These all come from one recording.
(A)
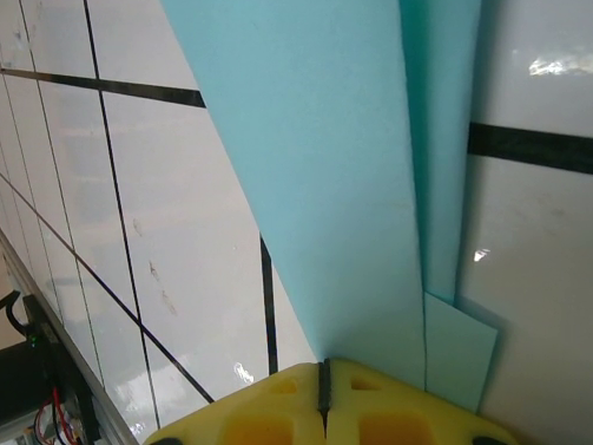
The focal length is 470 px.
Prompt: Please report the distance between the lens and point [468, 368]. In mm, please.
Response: 69

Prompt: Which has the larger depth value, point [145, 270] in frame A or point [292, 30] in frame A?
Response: point [145, 270] in frame A

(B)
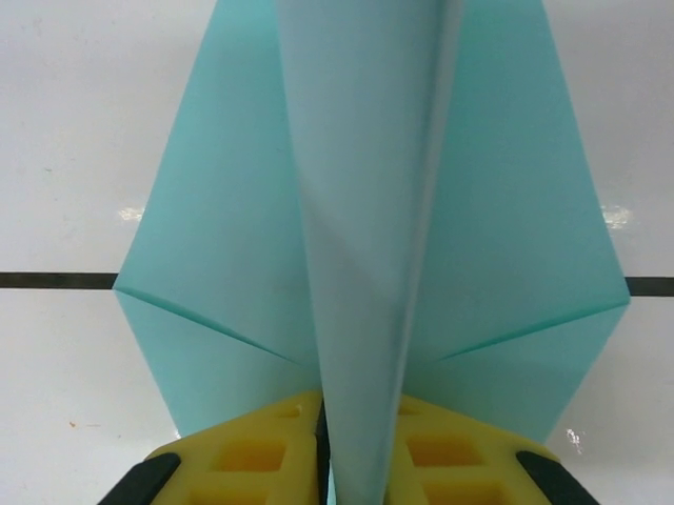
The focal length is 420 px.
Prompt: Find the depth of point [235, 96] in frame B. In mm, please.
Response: 85

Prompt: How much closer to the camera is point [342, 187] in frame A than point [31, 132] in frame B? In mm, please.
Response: 20

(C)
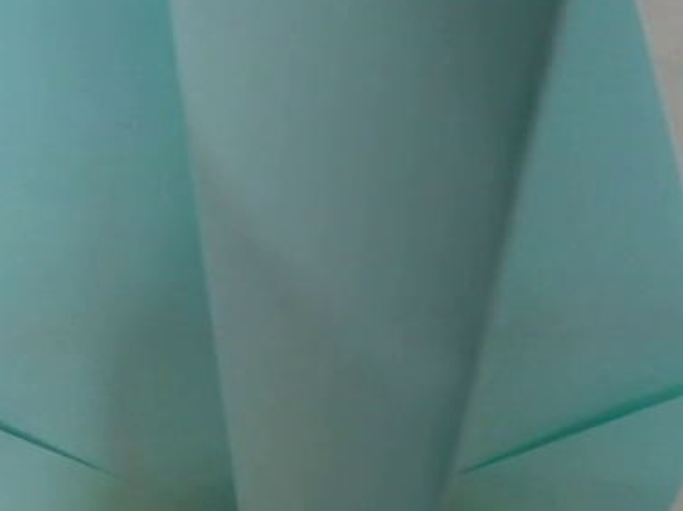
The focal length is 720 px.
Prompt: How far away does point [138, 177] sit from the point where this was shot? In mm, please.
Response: 80

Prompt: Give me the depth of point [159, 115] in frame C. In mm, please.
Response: 79

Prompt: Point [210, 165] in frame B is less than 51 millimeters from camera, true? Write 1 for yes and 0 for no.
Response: 0

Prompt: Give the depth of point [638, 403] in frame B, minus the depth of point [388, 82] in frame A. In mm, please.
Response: 26

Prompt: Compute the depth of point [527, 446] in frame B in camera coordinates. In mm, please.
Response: 65

